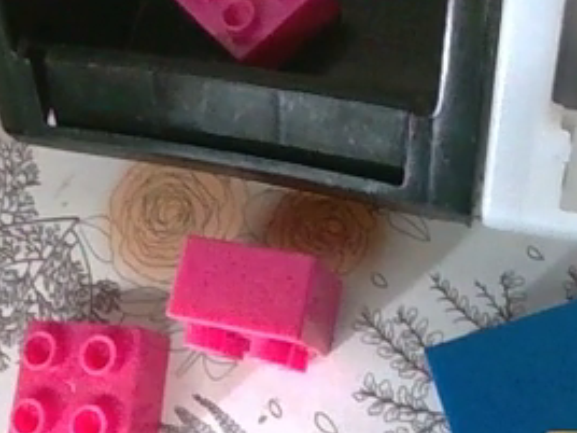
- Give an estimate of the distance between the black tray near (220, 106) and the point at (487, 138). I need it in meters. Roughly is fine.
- 0.06 m
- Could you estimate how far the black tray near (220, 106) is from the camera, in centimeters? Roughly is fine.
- Around 19 cm.
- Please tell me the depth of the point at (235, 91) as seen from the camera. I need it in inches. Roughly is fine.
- Around 7 in.
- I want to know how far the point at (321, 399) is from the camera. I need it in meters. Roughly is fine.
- Looks like 0.21 m.
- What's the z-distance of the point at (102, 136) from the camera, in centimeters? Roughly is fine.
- The camera is 20 cm from the point at (102, 136).
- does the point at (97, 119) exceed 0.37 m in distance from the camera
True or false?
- false
